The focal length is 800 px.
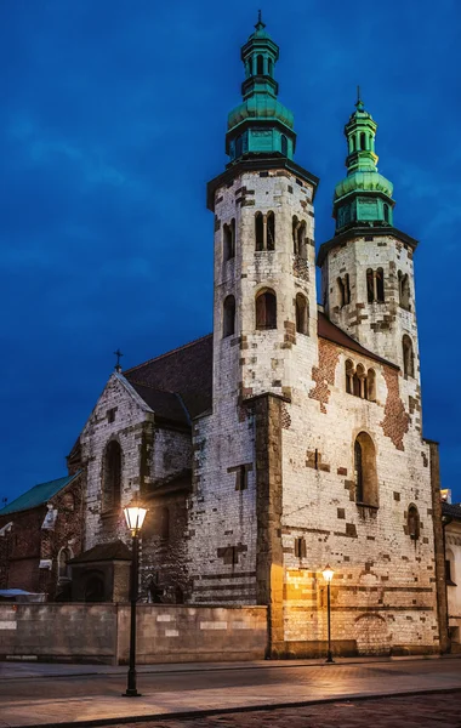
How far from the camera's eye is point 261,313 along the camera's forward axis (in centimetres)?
3594

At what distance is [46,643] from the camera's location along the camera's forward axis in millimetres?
25938

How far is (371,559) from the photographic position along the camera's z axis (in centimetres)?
3584

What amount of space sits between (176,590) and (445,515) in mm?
16262

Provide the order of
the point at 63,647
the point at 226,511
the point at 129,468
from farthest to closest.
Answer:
the point at 129,468 > the point at 226,511 > the point at 63,647

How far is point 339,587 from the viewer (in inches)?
1324

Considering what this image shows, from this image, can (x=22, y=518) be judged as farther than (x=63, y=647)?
Yes

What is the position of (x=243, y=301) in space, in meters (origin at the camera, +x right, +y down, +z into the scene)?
(0.57, -2.80, 35.88)

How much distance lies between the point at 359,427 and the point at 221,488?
7.74m

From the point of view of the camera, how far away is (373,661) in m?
30.5

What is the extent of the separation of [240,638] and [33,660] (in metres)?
7.30

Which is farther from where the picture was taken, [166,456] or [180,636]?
[166,456]

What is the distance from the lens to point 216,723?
12.0 metres

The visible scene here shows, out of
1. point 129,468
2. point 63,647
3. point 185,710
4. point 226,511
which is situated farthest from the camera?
point 129,468

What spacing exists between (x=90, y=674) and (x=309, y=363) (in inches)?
706

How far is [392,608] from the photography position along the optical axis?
36344 mm

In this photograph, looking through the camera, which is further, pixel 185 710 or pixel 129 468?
pixel 129 468

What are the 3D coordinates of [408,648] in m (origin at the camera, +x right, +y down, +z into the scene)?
(8.13, 13.01, 36.62)

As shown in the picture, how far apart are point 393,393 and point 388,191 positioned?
1325 cm

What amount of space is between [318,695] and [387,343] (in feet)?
94.4

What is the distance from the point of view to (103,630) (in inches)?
990

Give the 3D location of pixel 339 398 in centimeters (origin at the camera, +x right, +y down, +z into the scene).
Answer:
(498, 158, 3669)

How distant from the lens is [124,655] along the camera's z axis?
81.4ft
